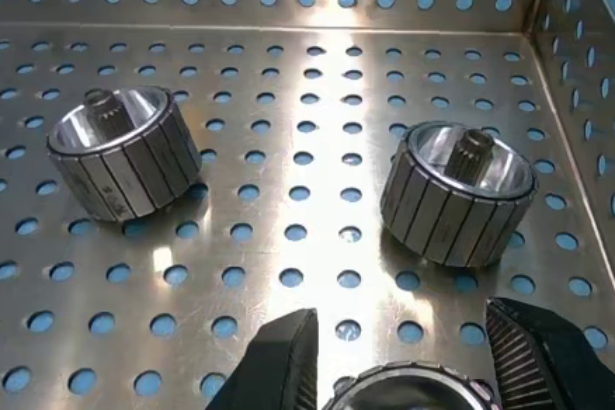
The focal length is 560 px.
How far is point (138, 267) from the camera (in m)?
0.163
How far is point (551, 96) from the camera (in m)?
0.217
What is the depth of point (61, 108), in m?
0.207
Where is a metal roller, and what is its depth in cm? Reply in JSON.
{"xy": [122, 152], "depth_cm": 15.3}
